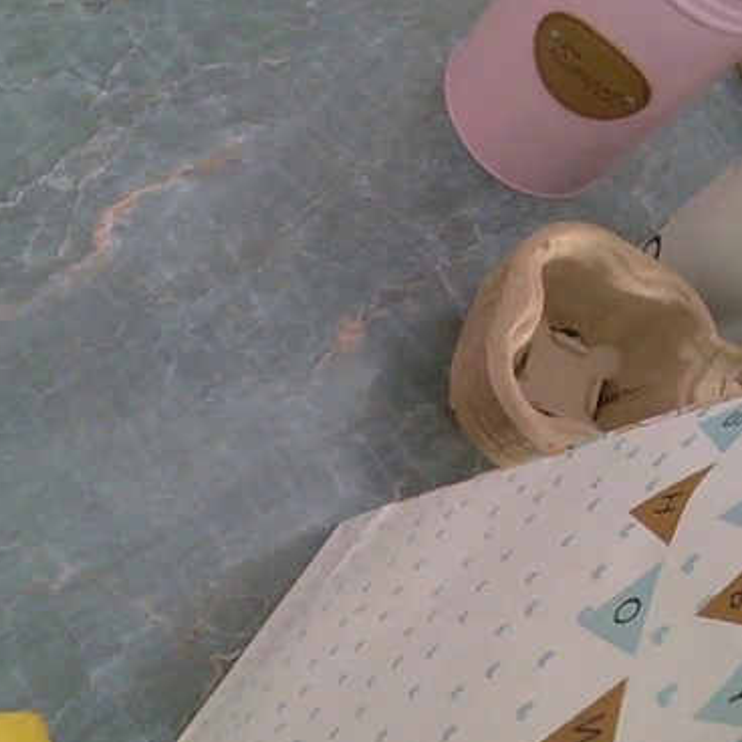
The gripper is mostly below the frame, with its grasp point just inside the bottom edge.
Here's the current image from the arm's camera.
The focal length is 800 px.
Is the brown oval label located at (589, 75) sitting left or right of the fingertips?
Right!
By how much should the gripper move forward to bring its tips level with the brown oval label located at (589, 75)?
Looks like 30.6 centimeters.
